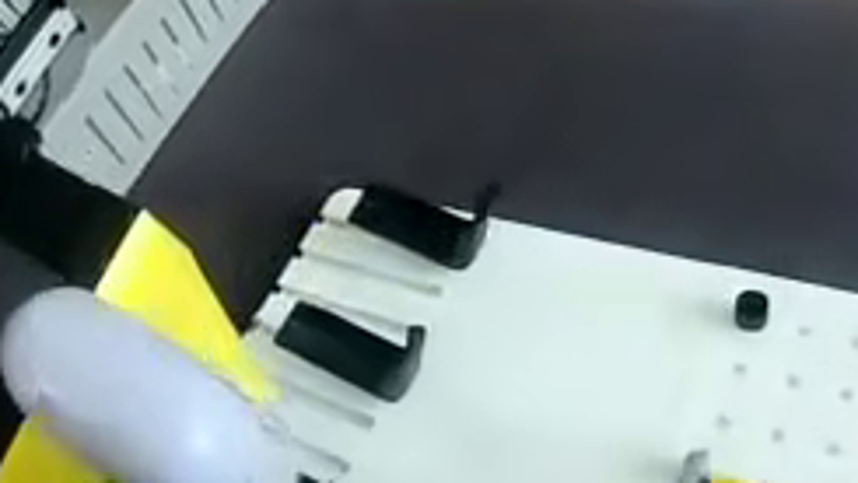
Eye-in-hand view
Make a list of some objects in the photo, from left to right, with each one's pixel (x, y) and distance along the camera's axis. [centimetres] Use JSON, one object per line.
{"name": "black plastic clip", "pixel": [334, 344], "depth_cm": 27.2}
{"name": "black plastic clip", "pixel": [450, 239], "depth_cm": 29.2}

